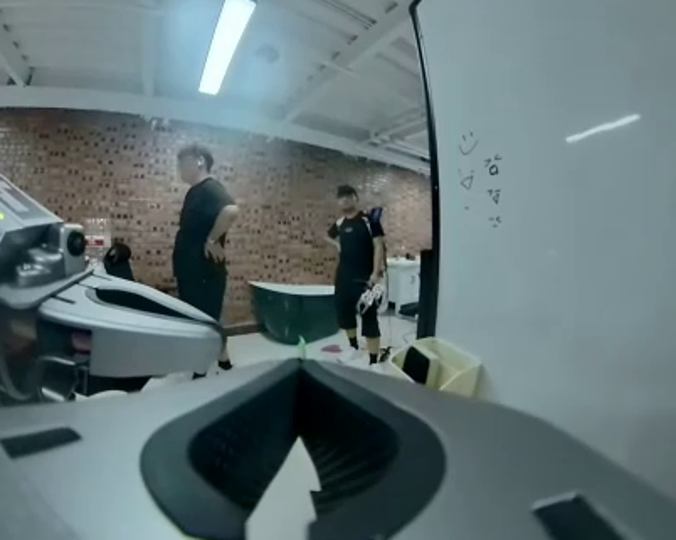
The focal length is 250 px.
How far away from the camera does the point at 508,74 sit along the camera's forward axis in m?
0.272

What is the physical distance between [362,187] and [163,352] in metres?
3.991

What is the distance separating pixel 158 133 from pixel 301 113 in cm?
187.9

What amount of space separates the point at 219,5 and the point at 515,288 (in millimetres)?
2433

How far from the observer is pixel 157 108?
199.5 cm

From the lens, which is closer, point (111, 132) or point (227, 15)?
point (227, 15)

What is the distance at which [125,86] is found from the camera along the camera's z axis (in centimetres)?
171.7

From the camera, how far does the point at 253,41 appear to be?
1.628 meters

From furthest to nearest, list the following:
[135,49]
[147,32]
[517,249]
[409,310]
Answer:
[409,310] > [135,49] > [147,32] > [517,249]

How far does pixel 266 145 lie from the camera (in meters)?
2.860

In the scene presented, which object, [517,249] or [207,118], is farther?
[207,118]

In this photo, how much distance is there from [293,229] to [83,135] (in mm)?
2724

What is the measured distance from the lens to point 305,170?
3.223 m

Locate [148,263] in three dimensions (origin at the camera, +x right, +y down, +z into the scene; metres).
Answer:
(-1.966, -0.009, 2.231)

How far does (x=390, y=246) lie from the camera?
14.318 feet

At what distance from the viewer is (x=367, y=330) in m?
2.265

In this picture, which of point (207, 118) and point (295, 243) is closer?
point (207, 118)

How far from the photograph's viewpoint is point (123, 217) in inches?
79.35

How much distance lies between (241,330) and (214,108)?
2.707 meters

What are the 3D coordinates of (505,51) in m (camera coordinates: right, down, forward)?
(0.266, -0.309, 0.263)

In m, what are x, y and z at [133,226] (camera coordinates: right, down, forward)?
(-2.098, -0.386, 2.088)

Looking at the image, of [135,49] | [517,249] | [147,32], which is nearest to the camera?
[517,249]

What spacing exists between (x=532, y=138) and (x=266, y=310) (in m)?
2.807
